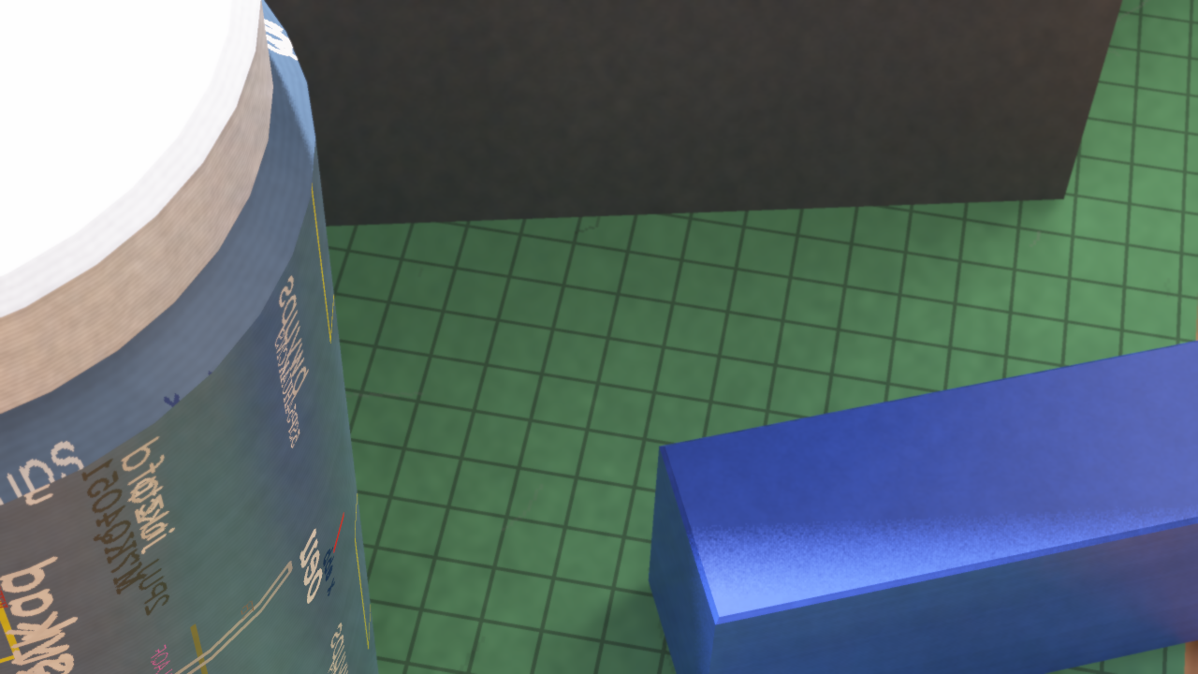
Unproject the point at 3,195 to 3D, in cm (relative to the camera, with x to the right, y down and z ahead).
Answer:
(-4.5, -1.1, 17.1)

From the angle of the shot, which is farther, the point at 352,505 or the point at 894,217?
the point at 894,217

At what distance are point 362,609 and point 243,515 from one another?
0.055m

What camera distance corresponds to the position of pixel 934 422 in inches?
11.53

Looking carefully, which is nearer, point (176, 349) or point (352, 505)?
point (176, 349)

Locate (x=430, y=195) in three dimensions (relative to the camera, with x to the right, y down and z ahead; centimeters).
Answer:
(-2.6, -2.2, 35.1)

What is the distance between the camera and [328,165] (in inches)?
13.53

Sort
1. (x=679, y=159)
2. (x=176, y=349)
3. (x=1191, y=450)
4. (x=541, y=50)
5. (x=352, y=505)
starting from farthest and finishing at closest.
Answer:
(x=679, y=159), (x=541, y=50), (x=1191, y=450), (x=352, y=505), (x=176, y=349)

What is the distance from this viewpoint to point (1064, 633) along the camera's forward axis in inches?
11.89

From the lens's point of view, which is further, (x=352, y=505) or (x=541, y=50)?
(x=541, y=50)

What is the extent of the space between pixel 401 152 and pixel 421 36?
0.082ft

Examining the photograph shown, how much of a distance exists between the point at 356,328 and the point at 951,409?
0.097m

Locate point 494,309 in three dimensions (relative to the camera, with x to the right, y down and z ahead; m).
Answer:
(-0.016, -0.004, 0.346)

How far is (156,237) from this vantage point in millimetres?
175

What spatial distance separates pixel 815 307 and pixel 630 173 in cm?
3.5

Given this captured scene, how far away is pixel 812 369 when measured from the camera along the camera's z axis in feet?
1.119

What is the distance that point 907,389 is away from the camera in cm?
33.9

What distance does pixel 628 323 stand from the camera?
0.345 meters

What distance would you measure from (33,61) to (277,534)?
55mm

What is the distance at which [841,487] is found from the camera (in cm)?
28.7

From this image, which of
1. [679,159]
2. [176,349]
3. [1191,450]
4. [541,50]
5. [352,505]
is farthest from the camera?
[679,159]

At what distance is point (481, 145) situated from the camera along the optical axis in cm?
34.2

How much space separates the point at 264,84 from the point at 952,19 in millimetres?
160
